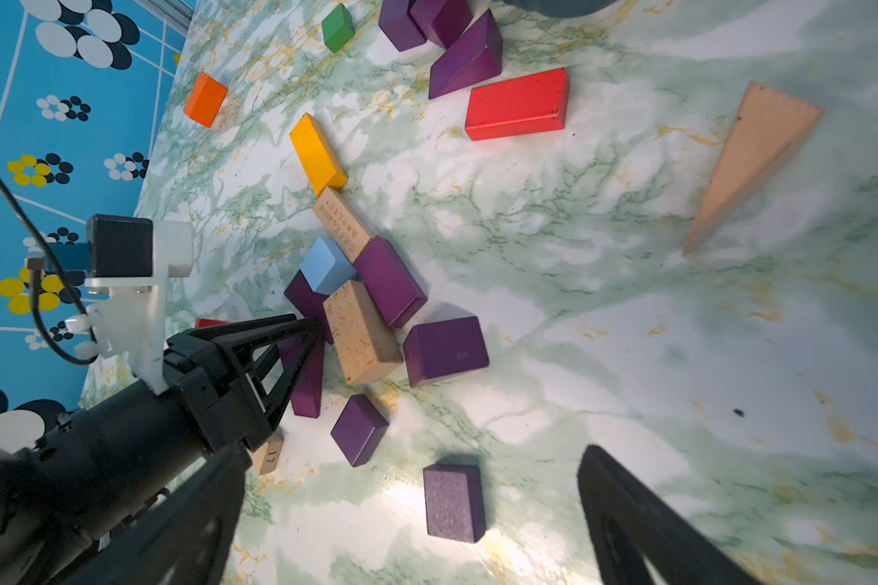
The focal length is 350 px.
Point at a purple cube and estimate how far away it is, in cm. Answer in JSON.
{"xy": [394, 289], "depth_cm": 23.4}
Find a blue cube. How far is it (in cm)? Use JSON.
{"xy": [325, 267], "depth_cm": 25.3}
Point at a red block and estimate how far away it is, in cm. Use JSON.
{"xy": [521, 106], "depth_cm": 21.0}
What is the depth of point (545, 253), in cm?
19.9
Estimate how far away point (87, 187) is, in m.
0.583
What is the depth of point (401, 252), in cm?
25.5
